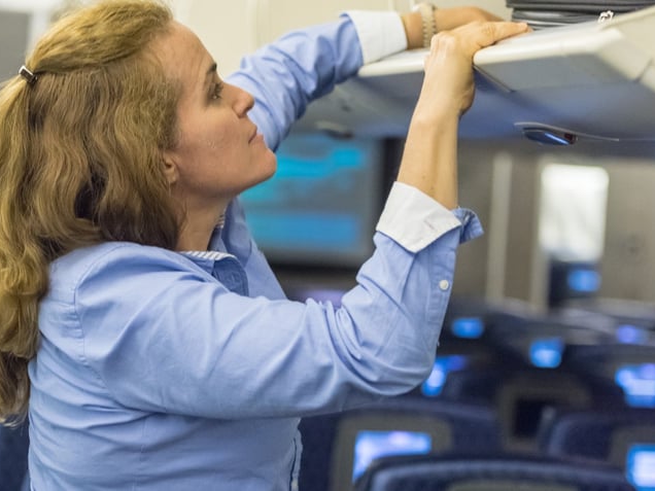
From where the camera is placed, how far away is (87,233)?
60.0 inches

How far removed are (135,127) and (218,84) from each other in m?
0.16

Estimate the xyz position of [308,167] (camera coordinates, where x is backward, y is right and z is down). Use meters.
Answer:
(-7.79, -0.12, -0.51)

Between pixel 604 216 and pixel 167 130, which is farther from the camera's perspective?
pixel 604 216

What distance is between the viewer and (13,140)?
5.07 feet

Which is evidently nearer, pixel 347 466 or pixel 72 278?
pixel 72 278

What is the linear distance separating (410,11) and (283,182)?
220 inches

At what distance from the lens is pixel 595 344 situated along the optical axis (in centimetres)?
525

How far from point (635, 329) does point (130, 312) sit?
6.12 metres

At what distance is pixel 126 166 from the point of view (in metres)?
1.51

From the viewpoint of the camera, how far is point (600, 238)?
9674 mm

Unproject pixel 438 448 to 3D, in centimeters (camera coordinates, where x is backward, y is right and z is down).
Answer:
(-297, 28, 50)

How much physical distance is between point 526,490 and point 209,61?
923 millimetres

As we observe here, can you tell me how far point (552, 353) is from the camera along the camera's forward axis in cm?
567

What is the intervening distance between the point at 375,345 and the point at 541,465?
815 mm

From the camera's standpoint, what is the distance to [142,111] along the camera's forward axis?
1.51 meters

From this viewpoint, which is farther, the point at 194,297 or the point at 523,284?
the point at 523,284

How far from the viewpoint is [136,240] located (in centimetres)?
155

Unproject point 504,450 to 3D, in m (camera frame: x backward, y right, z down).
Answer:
(-2.21, 0.33, 0.38)

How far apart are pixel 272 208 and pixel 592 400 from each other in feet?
12.9

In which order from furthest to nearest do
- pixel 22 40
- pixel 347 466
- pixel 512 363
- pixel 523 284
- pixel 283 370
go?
pixel 523 284 > pixel 22 40 > pixel 512 363 > pixel 347 466 > pixel 283 370

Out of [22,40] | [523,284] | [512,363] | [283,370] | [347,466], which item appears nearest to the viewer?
[283,370]

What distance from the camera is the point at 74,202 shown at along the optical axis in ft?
4.95
